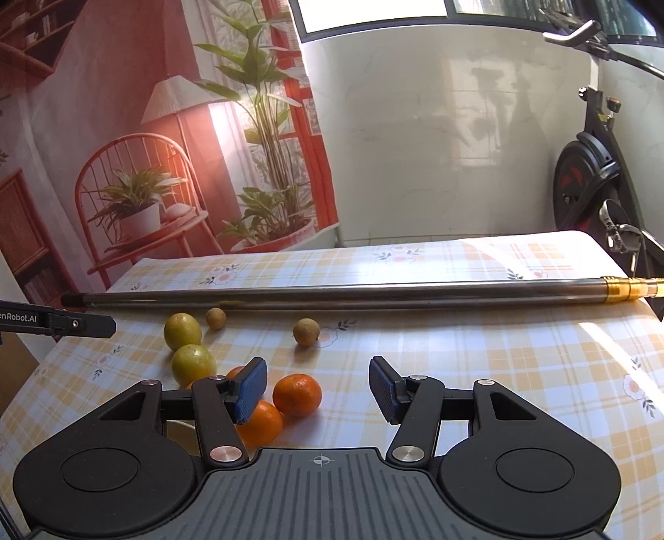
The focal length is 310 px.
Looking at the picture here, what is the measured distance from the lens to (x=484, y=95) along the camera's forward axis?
3.102 feet

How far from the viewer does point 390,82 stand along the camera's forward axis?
102.4 centimetres

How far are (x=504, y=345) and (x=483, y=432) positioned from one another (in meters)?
0.233

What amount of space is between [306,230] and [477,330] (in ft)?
3.188

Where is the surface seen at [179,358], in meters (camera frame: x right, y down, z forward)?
(-0.136, 0.065, 0.280)

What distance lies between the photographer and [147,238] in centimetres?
89.4

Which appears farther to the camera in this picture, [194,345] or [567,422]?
[194,345]

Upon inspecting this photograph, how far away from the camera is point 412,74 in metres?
0.982

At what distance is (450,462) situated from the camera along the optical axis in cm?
5.3

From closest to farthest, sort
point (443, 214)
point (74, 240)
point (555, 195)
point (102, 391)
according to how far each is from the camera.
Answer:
point (102, 391) < point (74, 240) < point (555, 195) < point (443, 214)

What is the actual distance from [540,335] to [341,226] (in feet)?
4.142

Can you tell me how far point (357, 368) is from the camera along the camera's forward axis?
0.916 feet

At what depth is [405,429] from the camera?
68mm

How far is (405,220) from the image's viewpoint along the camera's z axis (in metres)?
1.376

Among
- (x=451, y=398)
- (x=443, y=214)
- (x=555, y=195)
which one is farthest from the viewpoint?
(x=443, y=214)

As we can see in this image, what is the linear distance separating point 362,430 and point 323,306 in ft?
0.503

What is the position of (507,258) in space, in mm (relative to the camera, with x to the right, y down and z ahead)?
(253, -44, 358)

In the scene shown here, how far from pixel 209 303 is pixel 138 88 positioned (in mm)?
795

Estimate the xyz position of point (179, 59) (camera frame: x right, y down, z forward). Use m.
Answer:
(-0.427, -0.720, 0.688)

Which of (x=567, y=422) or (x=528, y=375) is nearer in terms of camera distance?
(x=567, y=422)

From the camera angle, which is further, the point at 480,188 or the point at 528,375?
the point at 480,188

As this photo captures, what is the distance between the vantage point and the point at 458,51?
860mm

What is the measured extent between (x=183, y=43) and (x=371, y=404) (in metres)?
1.070
